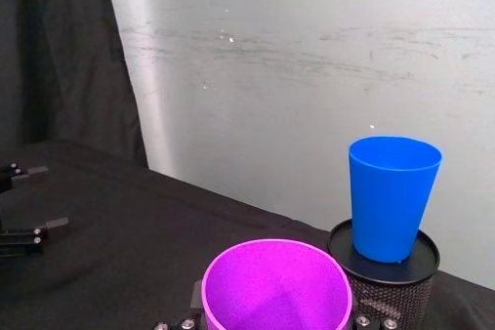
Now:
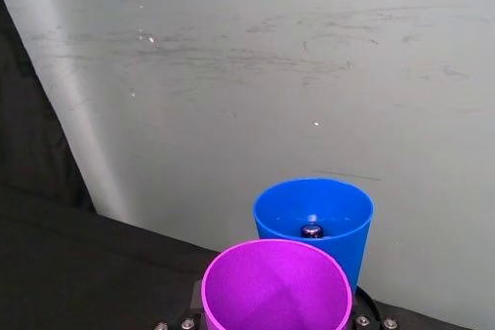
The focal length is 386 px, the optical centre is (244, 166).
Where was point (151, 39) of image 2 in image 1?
[231, 39]
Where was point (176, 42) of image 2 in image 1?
[253, 43]
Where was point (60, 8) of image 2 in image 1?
[152, 6]
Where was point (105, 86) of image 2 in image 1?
[181, 78]
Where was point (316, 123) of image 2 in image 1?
[372, 126]
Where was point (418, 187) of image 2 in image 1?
[461, 193]
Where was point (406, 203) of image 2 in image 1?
[448, 207]
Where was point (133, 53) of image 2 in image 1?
[212, 50]
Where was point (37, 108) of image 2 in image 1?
[120, 90]
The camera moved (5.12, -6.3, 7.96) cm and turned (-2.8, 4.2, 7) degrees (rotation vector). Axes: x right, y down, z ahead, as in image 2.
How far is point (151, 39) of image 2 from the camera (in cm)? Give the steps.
Match in image 1: (231, 39)
Lens distortion: small
Corrected for the turn = (231, 39) rotated by (2.8, -4.2, -7) degrees = (185, 21)
Shift in x = 185 − 151 = 34 px
Pixels from centre = 185 − 244 = -59 px
Depth = (focal length × move right − pixels from centre × move ahead) ÷ shift = (386 × 5.12 − (-59) × 7.96) ÷ 34 = (1976.32 − (-469.64)) ÷ 34 = 2445.96 ÷ 34 = 71.9 cm
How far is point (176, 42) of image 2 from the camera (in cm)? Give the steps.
Match in image 1: (253, 43)
Lens distortion: small
Corrected for the turn = (253, 43) rotated by (2.8, -4.2, -7) degrees = (208, 23)
Shift in x = 208 − 176 = 32 px
Pixels from centre = 208 − 244 = -36 px
Depth = (focal length × move right − pixels from centre × move ahead) ÷ shift = (386 × 5.12 − (-36) × 7.96) ÷ 32 = (1976.32 − (-286.56)) ÷ 32 = 2262.88 ÷ 32 = 70.7 cm
